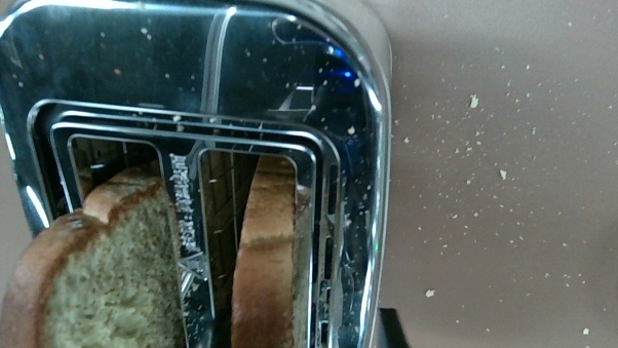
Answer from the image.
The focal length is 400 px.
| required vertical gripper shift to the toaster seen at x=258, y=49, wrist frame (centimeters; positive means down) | -10.5 |
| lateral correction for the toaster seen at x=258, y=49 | left |
